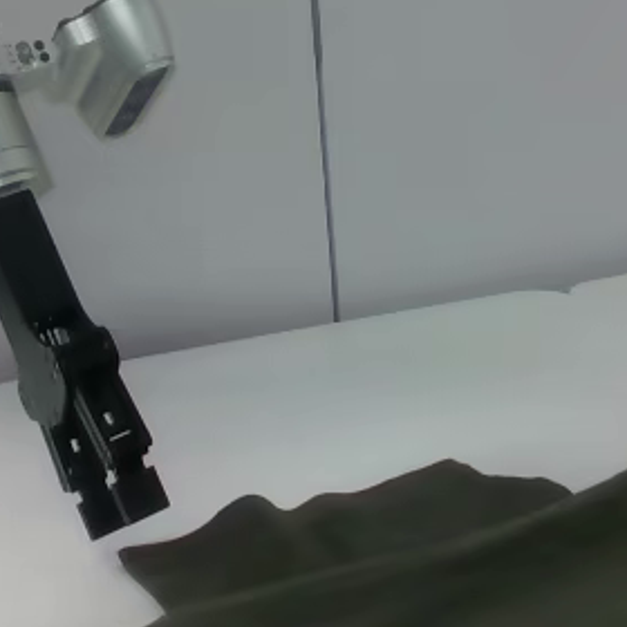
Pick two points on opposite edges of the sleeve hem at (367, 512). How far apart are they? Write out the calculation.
Real size ≈ 19.0 cm
Edges: (128, 574), (508, 477)
Size in the image = √((508 - 128)² + (574 - 477)²) = 392 px
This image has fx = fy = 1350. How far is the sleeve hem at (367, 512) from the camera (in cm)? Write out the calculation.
Depth = focal length · real size / size in the image = 1350 · 19.0 / 392 = 65.4 cm
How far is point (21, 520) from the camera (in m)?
0.669
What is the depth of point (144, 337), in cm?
92.7
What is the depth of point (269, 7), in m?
0.893
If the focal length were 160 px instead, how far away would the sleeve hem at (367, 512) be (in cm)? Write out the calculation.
Depth = focal length · real size / size in the image = 160 · 19.0 / 392 = 7.8 cm
